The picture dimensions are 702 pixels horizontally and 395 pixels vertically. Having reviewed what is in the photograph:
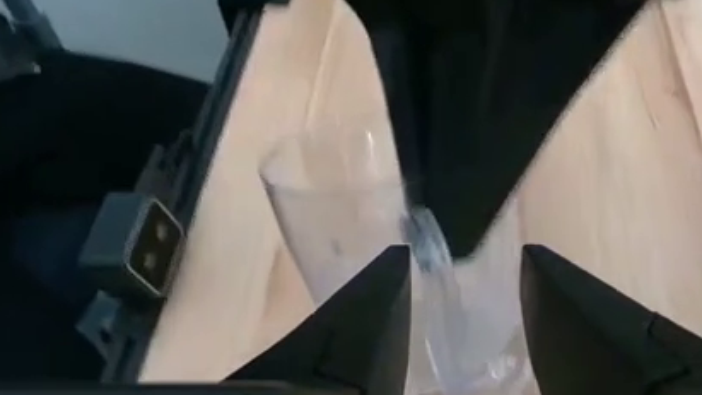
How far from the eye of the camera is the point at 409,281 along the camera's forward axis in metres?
0.09

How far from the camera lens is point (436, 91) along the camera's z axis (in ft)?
0.39

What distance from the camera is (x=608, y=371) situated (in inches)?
2.67

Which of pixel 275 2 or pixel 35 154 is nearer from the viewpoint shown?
pixel 275 2

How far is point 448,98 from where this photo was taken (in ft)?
0.38

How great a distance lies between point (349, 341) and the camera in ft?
0.22

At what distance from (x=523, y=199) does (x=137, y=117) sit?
0.50 m

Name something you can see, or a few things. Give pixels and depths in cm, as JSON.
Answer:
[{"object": "handle", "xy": [434, 262], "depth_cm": 12.7}]

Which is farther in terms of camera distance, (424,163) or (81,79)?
(81,79)

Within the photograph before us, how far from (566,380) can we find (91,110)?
710 mm

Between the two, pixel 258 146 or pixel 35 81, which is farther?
pixel 35 81

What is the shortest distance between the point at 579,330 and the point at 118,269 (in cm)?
26.2

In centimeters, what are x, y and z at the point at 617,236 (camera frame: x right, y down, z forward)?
(16.3, 2.4, 32.1)

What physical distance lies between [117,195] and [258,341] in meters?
0.11

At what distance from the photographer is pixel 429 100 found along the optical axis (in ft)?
0.40

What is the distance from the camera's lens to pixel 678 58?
396 mm

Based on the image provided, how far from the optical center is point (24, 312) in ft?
1.86

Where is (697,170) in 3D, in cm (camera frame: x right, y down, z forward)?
(23.0, -1.8, 34.0)
